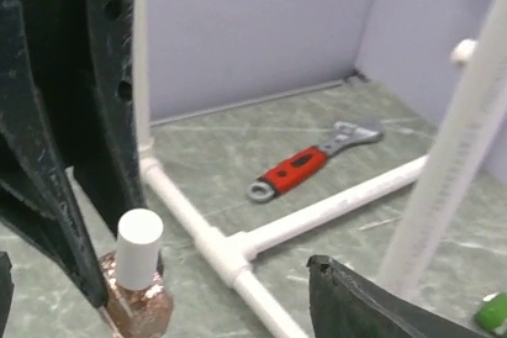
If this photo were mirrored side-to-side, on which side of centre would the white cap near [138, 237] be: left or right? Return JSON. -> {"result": "right"}
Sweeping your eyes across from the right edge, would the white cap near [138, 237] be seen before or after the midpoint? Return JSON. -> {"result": "after"}
